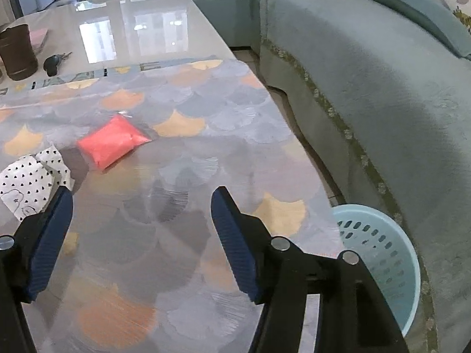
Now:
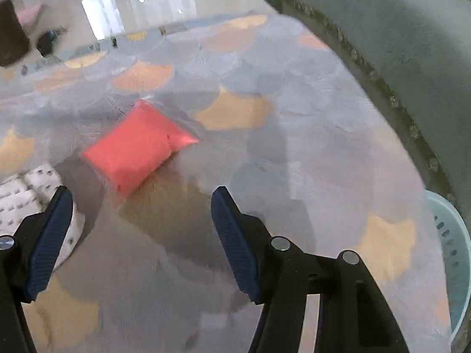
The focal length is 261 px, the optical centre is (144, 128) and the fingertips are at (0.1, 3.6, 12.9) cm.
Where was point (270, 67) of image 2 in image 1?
[213, 98]
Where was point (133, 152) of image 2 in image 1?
[108, 145]
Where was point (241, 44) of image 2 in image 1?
[197, 80]
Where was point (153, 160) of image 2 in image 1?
[120, 150]
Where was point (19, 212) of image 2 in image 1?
[31, 178]
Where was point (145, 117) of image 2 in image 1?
[119, 124]
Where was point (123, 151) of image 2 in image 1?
[101, 144]
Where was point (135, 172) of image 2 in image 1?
[108, 156]
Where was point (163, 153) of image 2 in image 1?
[127, 146]
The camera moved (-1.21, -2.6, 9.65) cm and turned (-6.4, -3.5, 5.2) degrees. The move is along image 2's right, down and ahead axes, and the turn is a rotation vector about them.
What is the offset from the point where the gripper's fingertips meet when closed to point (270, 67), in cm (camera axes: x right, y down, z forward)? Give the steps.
Same point in image 1: (213, 98)
Lens distortion: too large to triangulate
Depth by eye ~ 20.5 cm
Right of the camera ~ 11.1 cm
Down from the camera ~ -5.4 cm
From the fingertips = (right, down, depth) - fingertips = (11.1, -5.4, 20.5) - (0.1, 3.6, 12.9) = (11.0, -9.0, 7.6) cm
Would the fingertips close on that exact spot? no
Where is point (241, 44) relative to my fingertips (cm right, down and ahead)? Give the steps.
Same point in image 1: (197, 80)
Lens distortion: too large to triangulate
Depth by eye ~ 23.8 cm
Right of the camera ~ 9.7 cm
Down from the camera ~ -8.5 cm
From the fingertips = (right, down, depth) - fingertips = (9.7, -8.5, 23.8) - (0.1, 3.6, 12.9) = (9.6, -12.1, 10.9) cm
Would the fingertips close on that exact spot? no
